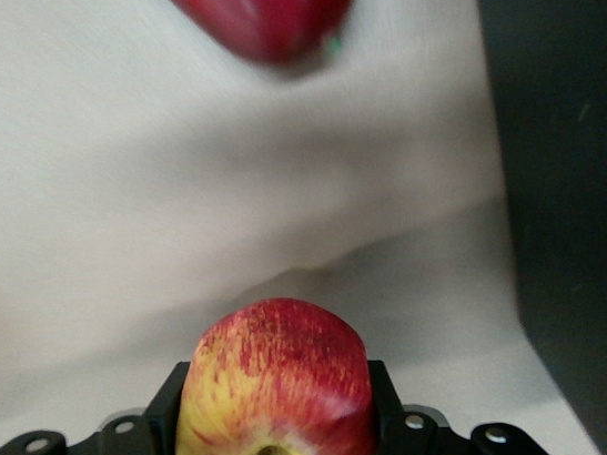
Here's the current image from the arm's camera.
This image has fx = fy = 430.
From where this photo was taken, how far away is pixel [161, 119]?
0.167 m.
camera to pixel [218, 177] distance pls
0.176 m.
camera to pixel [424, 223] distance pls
0.184 m.
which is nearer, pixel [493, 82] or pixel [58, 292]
Pixel [493, 82].
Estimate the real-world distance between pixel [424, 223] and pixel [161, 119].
0.116 m.
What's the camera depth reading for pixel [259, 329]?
0.138 m.
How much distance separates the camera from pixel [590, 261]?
0.120 m.
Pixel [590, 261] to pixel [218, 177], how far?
0.132 m.
